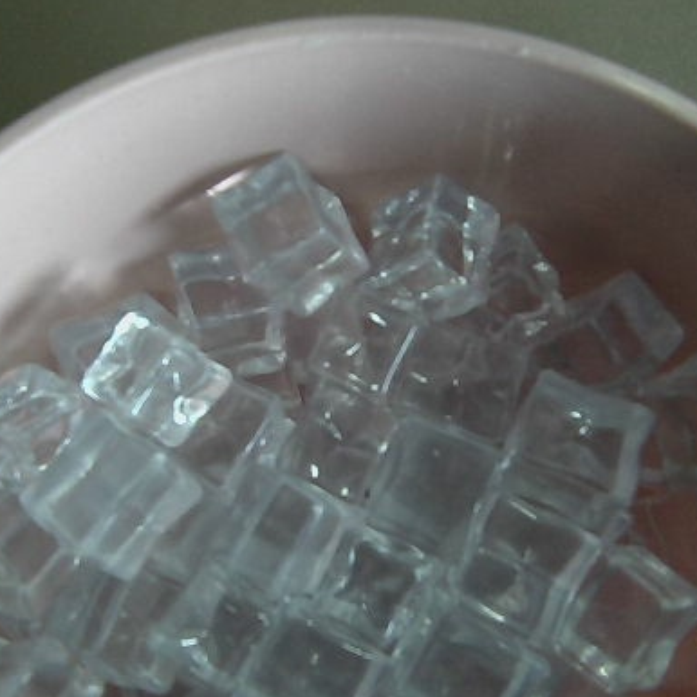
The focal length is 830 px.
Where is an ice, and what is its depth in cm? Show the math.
Position in the image: (295, 242)
Edges: (256, 168), (324, 303)
Size in pixels = sqrt((324 - 256)**2 + (303 - 168)**2) = 151 px
Actual size ~ 3.0 cm
Depth = focal length * actual size / size in pixels = 830 * 3.0 / 151 = 16.5 cm
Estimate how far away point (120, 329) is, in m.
0.162
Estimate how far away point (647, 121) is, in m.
0.135
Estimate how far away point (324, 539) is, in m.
0.166
